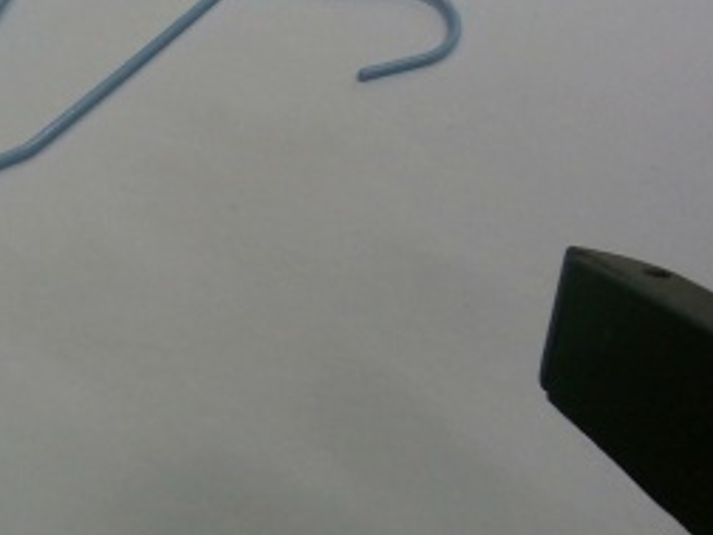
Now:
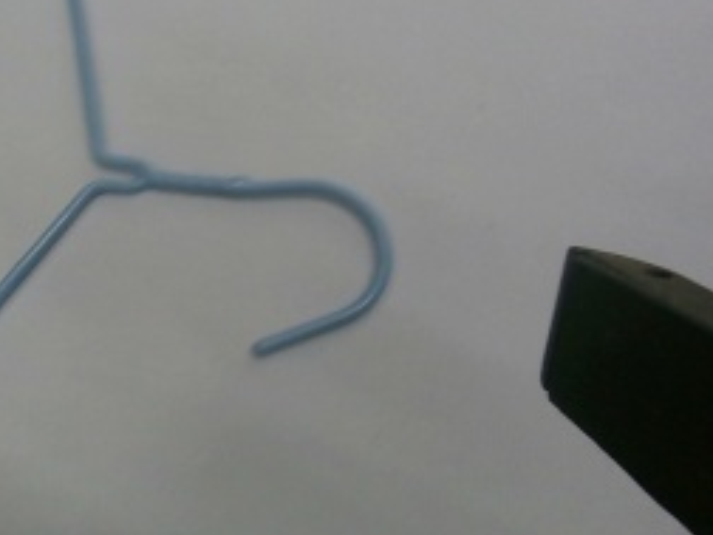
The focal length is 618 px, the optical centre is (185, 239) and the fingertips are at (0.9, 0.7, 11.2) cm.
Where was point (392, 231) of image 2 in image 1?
[462, 14]
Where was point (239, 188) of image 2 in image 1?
out of view
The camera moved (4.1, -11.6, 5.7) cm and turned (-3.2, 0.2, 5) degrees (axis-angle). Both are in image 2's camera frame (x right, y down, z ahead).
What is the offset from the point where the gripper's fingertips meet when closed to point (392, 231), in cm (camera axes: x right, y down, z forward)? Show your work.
Match in image 1: (462, 14)
Lens distortion: small
Corrected for the turn = (462, 14) rotated by (3.2, -0.2, -5) degrees = (443, -49)
Shift in y = -49 - 231 = -280 px
Pixels from centre = -49 - 239 = -288 px
Depth = (focal length * move down - pixels from centre * move ahead) / shift = (618 * (-11.6) - (-288) * 5.7) / (-280) = (-7168.8 - (-1641.6)) / (-280) = -5527.2 / (-280) = 19.7 cm
Right of the camera = (x - centre x) * depth / focal length = (392 - 185) * 19.7 / 618 = 6.6 cm
Down from the camera = (y - centre y) * depth / focal length = (231 - 239) * 19.7 / 618 = -0.3 cm
Offset = (right, down, depth) - fingertips = (6.6, -0.3, 19.7) - (0.9, 0.7, 11.2) = (5.7, -1.0, 8.5) cm
Would closing now pinch that exact spot? no
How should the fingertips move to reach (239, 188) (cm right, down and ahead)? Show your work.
Match in image 1: out of view, so can't triangulate
Estimated depth: about 20.8 cm
Right of the camera = (x - centre x) * depth / focal length = (239 - 185) * 20.8 / 618 = 1.8 cm
Down from the camera = (y - centre y) * depth / focal length = (188 - 239) * 20.8 / 618 = -1.7 cm
Offset = (right, down, depth) - fingertips = (1.8, -1.7, 20.8) - (0.9, 0.7, 11.2) = (0.9, -2.4, 9.6) cm
Would closing now pinch that exact spot? no
